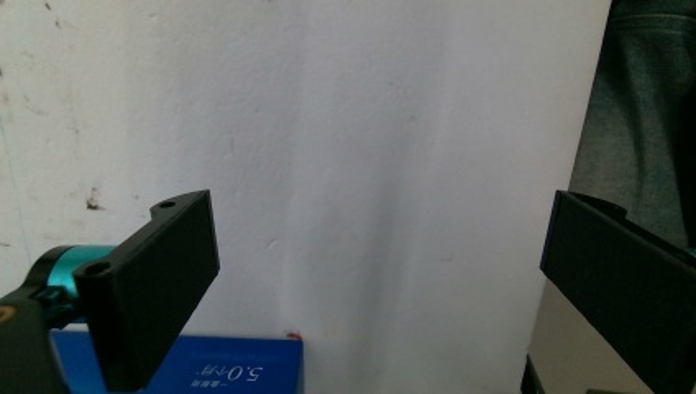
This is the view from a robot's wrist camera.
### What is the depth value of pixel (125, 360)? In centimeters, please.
About 6.5 cm.

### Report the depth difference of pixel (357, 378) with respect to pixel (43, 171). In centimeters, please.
About 3.6 cm.

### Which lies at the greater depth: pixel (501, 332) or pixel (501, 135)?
Pixel (501, 332).

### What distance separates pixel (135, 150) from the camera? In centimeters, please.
About 18.5 cm.

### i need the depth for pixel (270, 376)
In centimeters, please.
About 18.9 cm.

